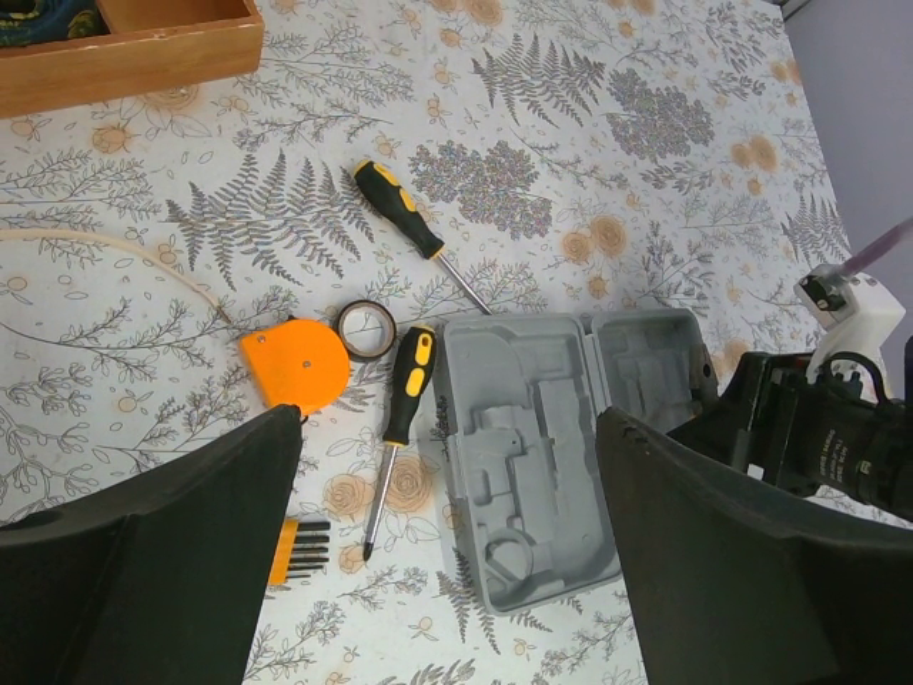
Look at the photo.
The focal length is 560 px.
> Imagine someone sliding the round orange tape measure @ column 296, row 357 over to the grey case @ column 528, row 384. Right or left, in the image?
right
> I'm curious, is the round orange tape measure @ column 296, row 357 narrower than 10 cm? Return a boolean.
True
